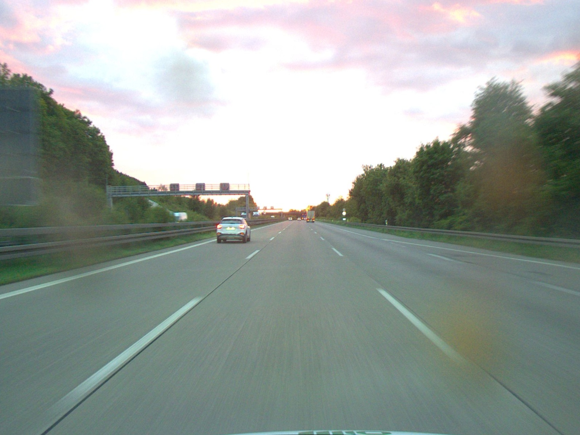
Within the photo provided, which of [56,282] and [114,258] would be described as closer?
[56,282]

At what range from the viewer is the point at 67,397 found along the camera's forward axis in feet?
16.9

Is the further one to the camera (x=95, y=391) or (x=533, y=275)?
(x=533, y=275)

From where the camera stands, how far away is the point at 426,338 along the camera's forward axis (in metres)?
7.53

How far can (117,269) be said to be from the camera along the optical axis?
17868 millimetres

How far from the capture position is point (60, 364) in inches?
241

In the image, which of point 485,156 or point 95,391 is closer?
point 95,391

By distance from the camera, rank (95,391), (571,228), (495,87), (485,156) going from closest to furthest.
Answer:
(95,391), (571,228), (485,156), (495,87)

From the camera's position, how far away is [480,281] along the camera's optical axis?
47.6ft

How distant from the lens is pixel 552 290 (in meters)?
12.6

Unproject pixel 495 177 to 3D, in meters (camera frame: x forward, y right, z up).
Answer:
(40.20, 14.29, 2.65)

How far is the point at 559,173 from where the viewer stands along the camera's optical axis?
1245 inches

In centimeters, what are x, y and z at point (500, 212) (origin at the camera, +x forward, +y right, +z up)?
(3923, 1427, 31)

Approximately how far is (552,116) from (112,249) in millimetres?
22814

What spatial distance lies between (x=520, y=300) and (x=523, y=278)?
4745 millimetres

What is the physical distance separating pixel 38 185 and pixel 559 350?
49.7 feet

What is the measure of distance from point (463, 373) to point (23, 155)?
1529cm

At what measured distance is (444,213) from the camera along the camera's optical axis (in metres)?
56.2

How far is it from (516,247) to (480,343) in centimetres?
2130

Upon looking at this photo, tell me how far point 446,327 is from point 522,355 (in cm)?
181

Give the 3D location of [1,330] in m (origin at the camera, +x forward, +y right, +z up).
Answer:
(8.21, -3.96, -1.47)

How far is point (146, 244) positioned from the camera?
94.9 ft

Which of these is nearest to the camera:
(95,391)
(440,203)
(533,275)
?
(95,391)
